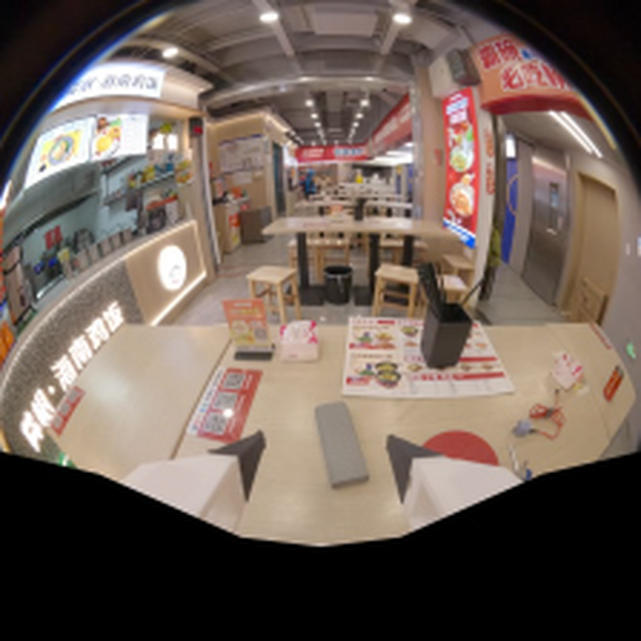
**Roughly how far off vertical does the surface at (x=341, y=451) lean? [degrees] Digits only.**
88

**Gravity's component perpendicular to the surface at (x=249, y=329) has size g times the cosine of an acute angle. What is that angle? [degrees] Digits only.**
90

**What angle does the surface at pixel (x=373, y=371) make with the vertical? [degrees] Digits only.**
89

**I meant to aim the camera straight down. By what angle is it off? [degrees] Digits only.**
57

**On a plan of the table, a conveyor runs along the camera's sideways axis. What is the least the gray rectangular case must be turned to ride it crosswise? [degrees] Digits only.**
7

